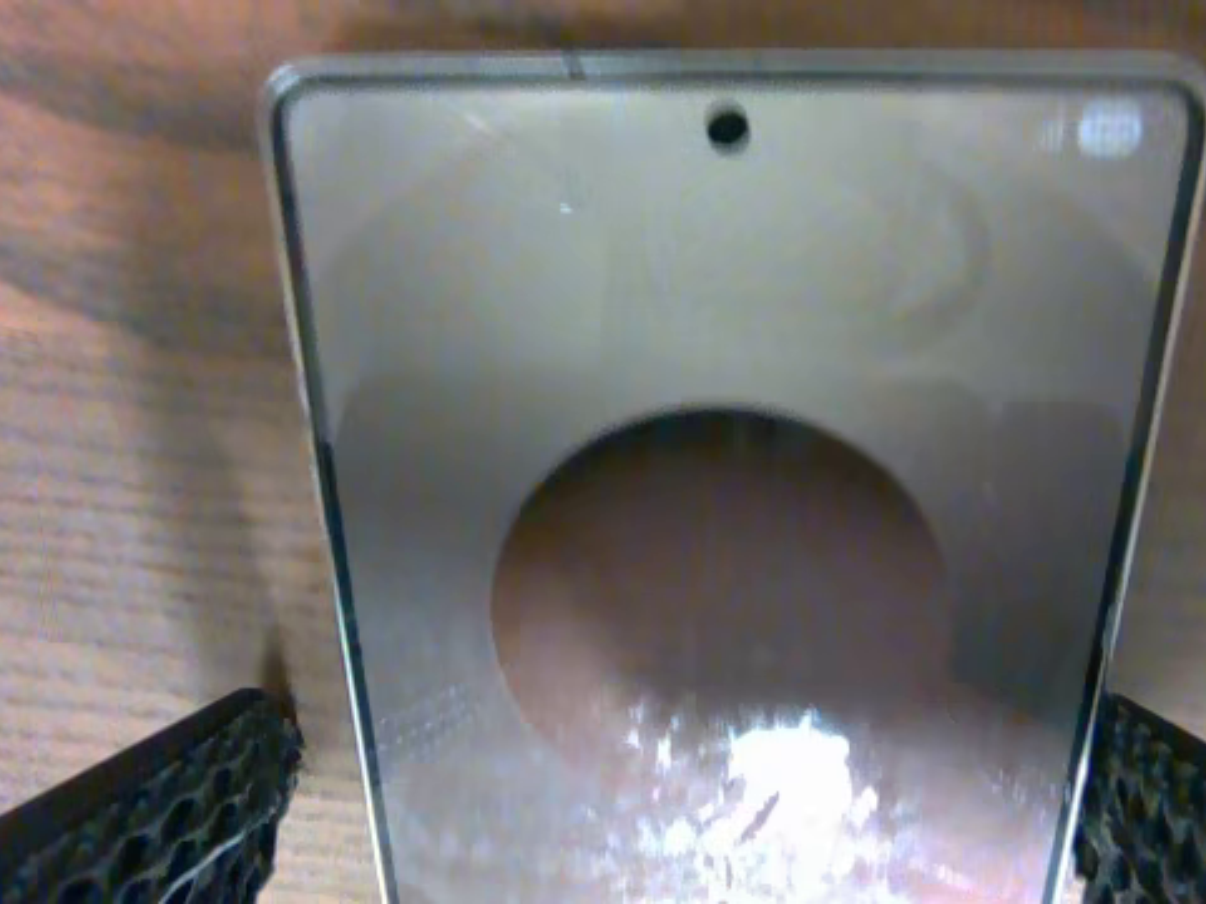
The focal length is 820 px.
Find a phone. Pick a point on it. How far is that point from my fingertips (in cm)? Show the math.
Where the fingertips would meet: at (678, 742), depth ~ 9.5 cm
Phone: at (734, 302), depth ~ 7.7 cm
Forward = object depth - fingertip depth = 7.7 - 9.5 = -1.8 cm
Right of the fingertips ~ 0.5 cm
Down from the fingertips ~ -4.8 cm
Straight-line distance = sqrt(forward**2 + right**2 + down**2) = sqrt((-1.8)**2 + 0.5**2 + (-4.8)**2) = 5.2 cm
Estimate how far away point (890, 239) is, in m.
0.076
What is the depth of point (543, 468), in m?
0.080
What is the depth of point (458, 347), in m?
0.078
